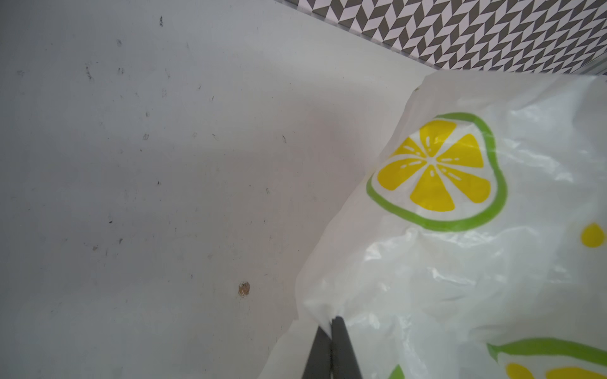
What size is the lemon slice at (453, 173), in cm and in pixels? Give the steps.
Actual size ~ 5.5 cm
Endpoints: (410, 221), (491, 132)
Size in pixels = sqrt((491 - 410)**2 + (221 - 132)**2) = 120 px
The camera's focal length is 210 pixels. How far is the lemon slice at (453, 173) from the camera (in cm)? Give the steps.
Distance from the camera = focal length * actual size / size in pixels = 210 * 5.5 / 120 = 9.6 cm
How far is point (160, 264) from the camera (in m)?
0.178
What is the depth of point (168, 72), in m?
0.225
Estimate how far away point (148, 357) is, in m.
0.159
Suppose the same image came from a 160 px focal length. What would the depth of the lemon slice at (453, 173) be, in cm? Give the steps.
Distance from the camera = focal length * actual size / size in pixels = 160 * 5.5 / 120 = 7.3 cm
